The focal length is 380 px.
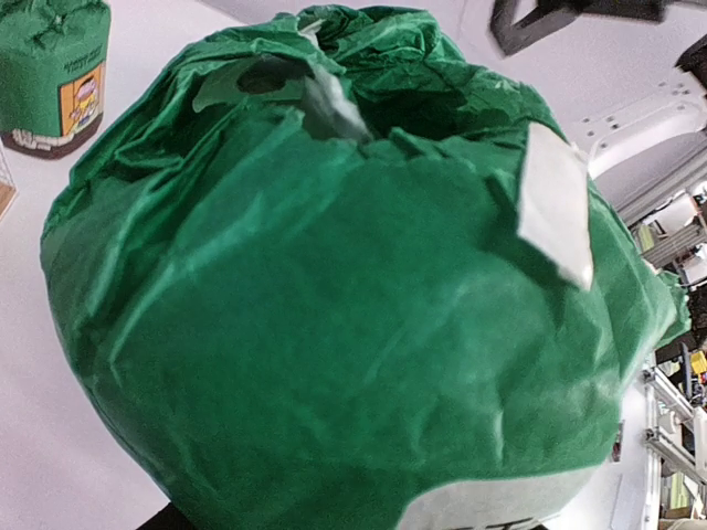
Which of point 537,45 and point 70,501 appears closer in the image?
point 70,501

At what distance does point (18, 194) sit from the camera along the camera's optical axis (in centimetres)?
23.0

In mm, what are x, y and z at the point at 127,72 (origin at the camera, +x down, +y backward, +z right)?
(-209, -341, -243)

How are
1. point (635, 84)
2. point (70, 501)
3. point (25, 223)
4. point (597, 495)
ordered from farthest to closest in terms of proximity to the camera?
point (635, 84), point (597, 495), point (25, 223), point (70, 501)

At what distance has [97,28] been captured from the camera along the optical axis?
0.210 meters

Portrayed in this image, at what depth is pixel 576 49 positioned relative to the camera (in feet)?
1.290

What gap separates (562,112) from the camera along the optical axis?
1.532ft

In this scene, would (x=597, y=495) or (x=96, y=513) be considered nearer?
(x=96, y=513)

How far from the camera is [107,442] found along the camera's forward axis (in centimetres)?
19.3

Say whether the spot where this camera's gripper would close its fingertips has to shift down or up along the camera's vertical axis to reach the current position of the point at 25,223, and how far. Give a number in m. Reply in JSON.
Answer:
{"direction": "up", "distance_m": 0.080}

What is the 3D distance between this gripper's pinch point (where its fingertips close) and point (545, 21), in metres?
0.193

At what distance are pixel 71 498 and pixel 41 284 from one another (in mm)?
153

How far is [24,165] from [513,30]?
371 mm

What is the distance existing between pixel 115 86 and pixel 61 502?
385 millimetres

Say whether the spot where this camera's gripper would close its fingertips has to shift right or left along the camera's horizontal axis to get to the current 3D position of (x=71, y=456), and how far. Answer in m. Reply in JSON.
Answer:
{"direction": "left", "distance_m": 0.176}

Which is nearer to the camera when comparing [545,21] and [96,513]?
[545,21]

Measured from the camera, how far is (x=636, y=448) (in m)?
0.417

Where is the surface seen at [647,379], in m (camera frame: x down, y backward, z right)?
(0.223, -0.510, 0.561)

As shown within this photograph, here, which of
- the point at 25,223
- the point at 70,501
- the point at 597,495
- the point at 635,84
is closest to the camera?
the point at 70,501

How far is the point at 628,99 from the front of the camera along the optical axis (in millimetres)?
413

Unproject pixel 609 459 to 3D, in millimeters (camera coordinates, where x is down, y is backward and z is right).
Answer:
(277, -375, 366)

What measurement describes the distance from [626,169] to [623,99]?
0.389 ft

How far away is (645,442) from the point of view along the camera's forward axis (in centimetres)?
43.7

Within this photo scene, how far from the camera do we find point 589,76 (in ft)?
1.357

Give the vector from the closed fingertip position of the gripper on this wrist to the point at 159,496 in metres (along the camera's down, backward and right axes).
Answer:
(0.103, -0.099, -0.119)

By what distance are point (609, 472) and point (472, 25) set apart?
63.8 centimetres

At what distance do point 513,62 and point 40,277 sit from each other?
1.937ft
